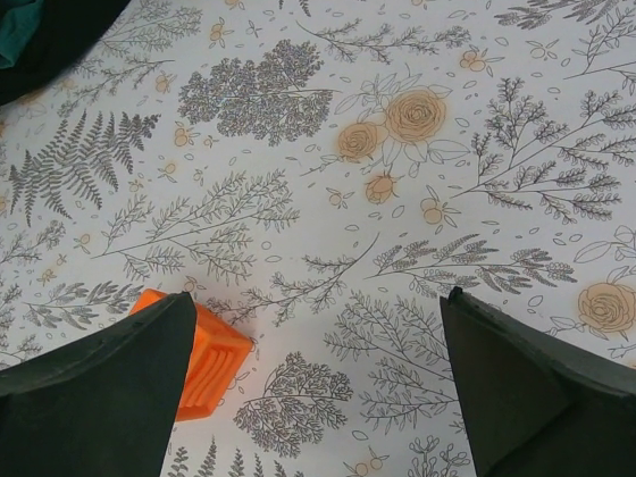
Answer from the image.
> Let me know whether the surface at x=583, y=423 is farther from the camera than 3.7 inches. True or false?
false
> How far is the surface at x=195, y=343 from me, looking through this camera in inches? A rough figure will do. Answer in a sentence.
The z-distance from the camera to the surface at x=195, y=343 is 9 inches.
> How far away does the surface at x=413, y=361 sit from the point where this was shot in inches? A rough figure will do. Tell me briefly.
The camera depth at the surface at x=413, y=361 is 10 inches.
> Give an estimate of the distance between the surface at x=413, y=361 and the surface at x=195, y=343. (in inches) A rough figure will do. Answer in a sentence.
Measured in 3D, the distance from the surface at x=413, y=361 to the surface at x=195, y=343 is 5 inches.
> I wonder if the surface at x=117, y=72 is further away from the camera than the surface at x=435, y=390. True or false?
true
